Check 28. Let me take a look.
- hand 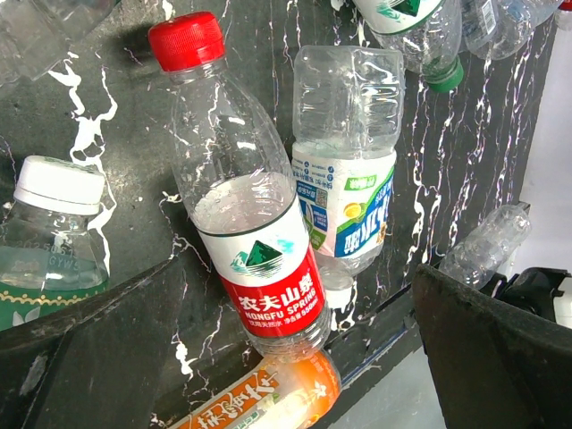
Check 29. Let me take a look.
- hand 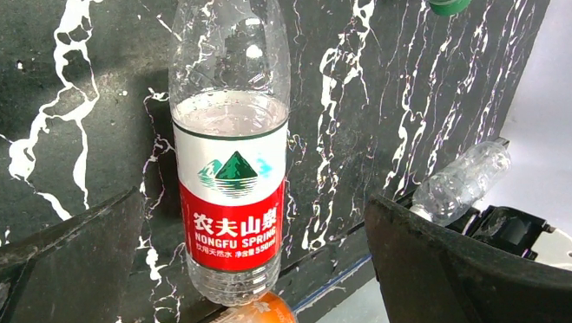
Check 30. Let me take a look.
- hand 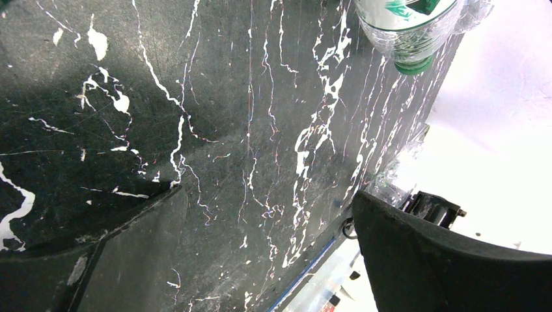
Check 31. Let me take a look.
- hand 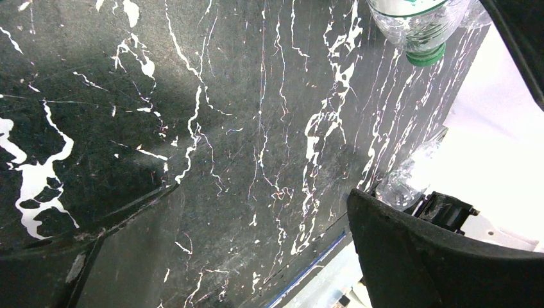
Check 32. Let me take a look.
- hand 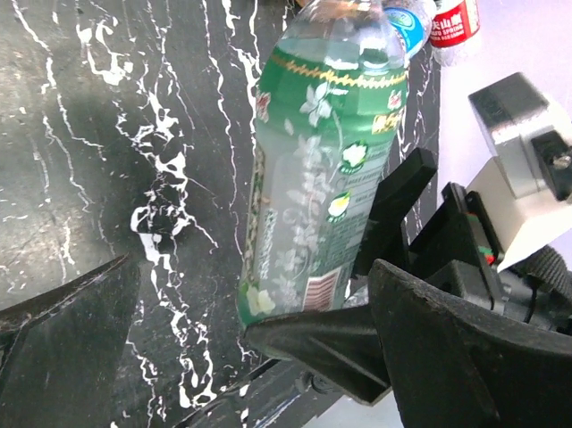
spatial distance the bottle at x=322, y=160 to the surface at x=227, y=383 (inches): 12.5
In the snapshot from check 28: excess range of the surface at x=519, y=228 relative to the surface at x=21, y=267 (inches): 16.2
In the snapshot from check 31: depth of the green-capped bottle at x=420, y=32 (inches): 7.3
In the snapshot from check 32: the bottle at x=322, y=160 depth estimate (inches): 6.2
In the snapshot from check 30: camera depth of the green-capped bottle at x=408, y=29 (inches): 6.5
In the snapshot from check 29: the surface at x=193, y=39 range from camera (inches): 6.3
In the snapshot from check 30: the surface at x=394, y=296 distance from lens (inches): 3.8
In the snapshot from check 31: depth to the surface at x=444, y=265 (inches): 2.6
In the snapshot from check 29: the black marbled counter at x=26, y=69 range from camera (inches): 6.0
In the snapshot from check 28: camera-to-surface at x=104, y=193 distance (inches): 8.1
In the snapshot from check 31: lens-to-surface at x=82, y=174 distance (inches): 4.7
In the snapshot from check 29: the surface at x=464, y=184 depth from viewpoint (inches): 21.4
